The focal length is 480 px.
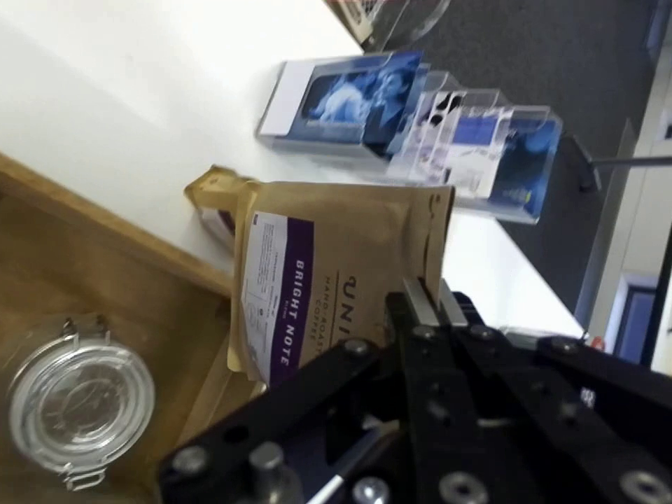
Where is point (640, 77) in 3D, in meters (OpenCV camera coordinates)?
(2.283, -1.309, 3.616)

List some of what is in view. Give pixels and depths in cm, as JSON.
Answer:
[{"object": "held bag", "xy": [213, 190], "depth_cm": 43.9}]

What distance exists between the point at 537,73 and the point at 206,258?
8.164ft

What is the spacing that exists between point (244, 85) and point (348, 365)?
475mm

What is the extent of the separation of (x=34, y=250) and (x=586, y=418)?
0.431 meters

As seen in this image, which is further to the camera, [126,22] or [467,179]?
[467,179]

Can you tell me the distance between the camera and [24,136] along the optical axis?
1.277 ft

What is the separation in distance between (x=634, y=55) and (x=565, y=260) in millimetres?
1737

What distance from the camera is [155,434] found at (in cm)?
48.6

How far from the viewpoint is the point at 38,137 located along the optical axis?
0.396m

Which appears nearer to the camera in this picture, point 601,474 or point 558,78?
point 601,474

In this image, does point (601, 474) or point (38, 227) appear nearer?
point (601, 474)

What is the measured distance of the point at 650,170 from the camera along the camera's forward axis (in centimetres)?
349.3

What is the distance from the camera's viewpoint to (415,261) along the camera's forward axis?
0.167 meters

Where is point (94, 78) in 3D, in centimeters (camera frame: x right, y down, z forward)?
(-21.4, -15.4, 42.2)

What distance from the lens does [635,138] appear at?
3658 millimetres

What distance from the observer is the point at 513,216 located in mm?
520

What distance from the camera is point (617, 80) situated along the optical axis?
3.294 metres
